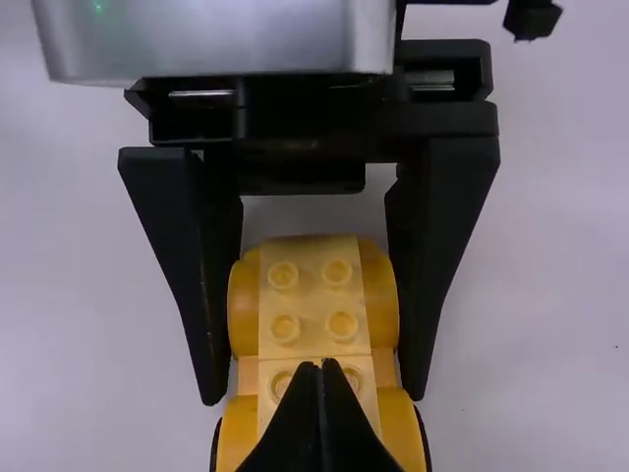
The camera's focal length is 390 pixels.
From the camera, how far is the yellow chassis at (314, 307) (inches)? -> 4.2 inches
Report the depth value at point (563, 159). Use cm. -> 18.6 centimeters
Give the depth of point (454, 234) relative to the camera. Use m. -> 0.104 meters
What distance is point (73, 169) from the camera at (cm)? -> 19.0 centimeters
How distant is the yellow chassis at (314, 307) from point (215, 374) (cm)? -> 4.0 centimeters
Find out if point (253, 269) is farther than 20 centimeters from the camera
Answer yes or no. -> no
